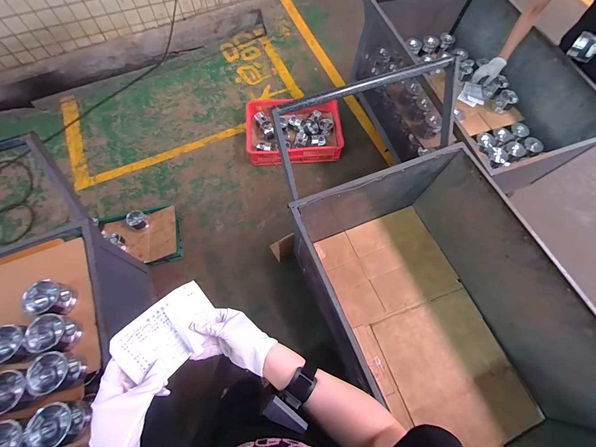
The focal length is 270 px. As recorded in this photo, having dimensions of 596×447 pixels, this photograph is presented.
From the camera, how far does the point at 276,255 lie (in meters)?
1.494

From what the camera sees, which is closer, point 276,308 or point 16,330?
point 16,330

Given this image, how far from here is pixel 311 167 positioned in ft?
5.971

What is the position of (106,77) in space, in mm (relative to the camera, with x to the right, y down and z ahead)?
(-1518, -1158, 2173)

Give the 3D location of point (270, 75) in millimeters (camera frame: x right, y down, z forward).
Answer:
(-213, -1126, 2095)

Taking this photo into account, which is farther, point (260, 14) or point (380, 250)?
point (260, 14)

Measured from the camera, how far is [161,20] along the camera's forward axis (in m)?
2.152

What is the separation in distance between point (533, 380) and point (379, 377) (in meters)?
0.609

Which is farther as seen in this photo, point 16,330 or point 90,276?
point 90,276

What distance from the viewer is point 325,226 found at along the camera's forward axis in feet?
4.122

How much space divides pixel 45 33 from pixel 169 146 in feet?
4.073

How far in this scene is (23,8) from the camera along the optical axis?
5.938ft

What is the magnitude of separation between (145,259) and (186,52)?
1.836 metres

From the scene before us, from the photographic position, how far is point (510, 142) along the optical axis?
1412 mm

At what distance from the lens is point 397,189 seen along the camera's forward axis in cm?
120.5

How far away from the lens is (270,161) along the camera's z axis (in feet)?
5.897

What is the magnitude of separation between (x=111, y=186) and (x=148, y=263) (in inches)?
26.72

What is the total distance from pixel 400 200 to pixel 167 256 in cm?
123.6

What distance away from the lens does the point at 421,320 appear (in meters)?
1.226

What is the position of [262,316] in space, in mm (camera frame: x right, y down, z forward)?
(-174, 461, 1366)

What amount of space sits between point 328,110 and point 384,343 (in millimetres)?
1484

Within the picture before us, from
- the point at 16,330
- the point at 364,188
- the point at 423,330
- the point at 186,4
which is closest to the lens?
the point at 16,330

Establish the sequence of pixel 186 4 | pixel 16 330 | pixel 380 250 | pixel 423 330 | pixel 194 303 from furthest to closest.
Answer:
pixel 186 4 → pixel 380 250 → pixel 423 330 → pixel 16 330 → pixel 194 303
